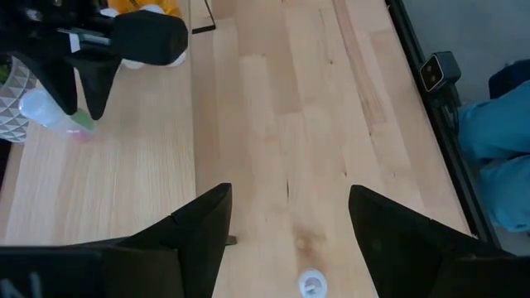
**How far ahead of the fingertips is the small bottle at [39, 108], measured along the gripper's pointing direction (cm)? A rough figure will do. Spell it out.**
Fourteen centimetres.

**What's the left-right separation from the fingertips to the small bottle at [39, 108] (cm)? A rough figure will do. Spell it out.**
Left twenty-two centimetres.

